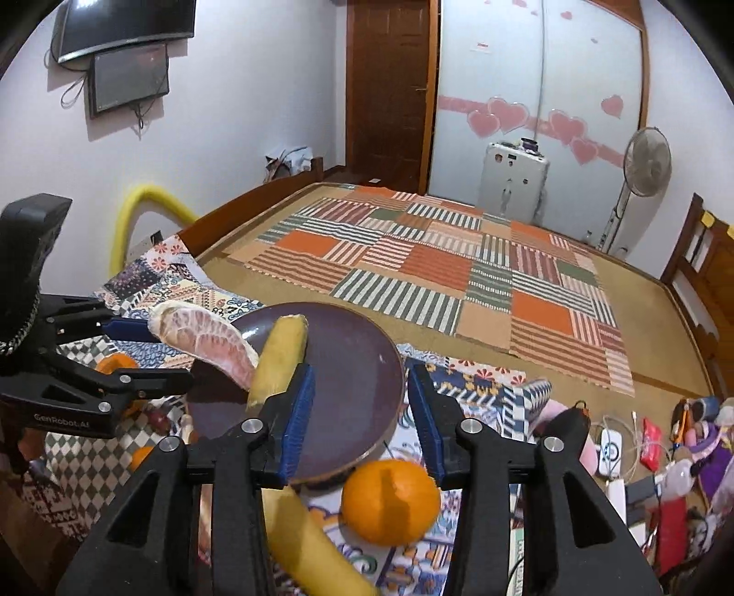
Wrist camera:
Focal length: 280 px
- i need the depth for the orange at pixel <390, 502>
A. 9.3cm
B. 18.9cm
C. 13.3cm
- C
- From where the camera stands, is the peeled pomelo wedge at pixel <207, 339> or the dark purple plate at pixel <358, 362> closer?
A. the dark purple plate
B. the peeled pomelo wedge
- B
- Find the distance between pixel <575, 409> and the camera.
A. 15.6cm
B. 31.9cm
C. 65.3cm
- B
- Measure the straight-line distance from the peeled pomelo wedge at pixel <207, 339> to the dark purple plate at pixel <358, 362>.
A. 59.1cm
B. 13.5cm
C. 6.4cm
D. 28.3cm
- B
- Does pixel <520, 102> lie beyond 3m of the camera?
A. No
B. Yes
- A
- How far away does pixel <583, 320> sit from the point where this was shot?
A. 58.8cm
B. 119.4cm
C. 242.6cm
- A
